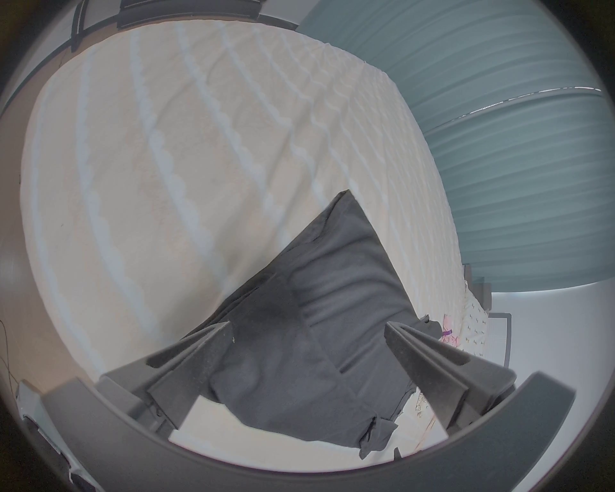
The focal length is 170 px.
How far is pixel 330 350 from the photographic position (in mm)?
195

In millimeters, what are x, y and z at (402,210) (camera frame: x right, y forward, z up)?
(228, 362, 86)

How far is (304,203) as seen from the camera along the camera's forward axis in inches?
7.77

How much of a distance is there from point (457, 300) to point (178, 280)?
4.111 ft

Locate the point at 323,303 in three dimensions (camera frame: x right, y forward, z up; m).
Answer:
(0.021, 0.195, -0.069)

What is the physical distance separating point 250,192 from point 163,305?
0.13 metres

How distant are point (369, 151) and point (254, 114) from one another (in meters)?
0.25

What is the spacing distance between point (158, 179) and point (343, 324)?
0.27 m

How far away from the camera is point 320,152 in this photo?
222mm

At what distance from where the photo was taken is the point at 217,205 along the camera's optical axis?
0.14 meters

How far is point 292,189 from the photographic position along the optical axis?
0.19m

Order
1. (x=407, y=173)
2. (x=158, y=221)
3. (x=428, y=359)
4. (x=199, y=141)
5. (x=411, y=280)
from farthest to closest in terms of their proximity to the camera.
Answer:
(x=407, y=173)
(x=411, y=280)
(x=199, y=141)
(x=158, y=221)
(x=428, y=359)

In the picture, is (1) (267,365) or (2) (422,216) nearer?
(1) (267,365)

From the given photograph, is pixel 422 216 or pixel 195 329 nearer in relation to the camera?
pixel 195 329

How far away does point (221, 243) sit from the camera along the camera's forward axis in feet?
0.46

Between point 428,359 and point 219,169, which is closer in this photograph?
point 428,359

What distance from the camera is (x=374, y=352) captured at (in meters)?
0.25

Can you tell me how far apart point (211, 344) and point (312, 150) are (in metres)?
0.24

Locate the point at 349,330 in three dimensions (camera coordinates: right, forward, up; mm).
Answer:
(61, 218, -119)

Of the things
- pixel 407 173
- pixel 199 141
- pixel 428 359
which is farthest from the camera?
pixel 407 173

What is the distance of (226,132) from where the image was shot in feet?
0.49

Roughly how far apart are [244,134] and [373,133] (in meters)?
0.33

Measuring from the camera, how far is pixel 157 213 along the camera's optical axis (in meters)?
0.11
